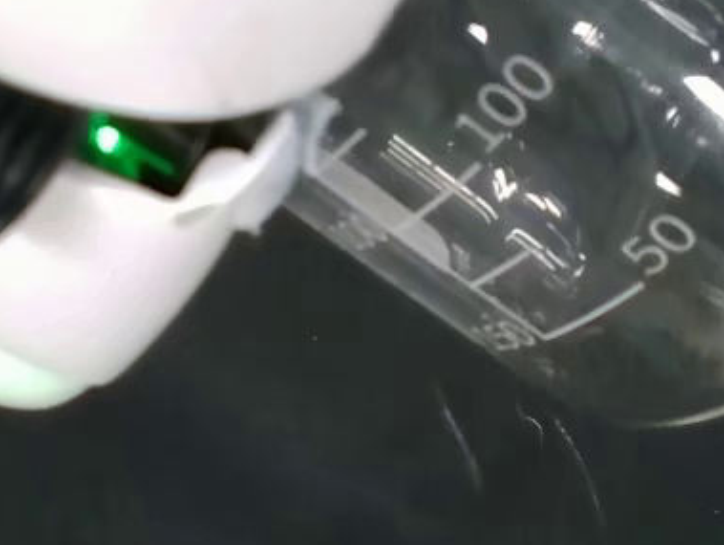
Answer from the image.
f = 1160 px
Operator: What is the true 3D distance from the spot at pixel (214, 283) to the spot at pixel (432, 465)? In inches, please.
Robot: It's about 2.8in.
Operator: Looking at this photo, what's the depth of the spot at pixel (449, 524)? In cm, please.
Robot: I'd say 28.3cm.
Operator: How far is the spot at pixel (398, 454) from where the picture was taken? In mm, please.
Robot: The spot at pixel (398, 454) sits about 279mm away.
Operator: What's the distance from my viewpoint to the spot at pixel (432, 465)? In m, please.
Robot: Close to 0.282m.
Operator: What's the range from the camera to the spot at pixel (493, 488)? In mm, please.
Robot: It's about 289mm away.
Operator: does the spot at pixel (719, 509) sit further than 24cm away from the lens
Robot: yes
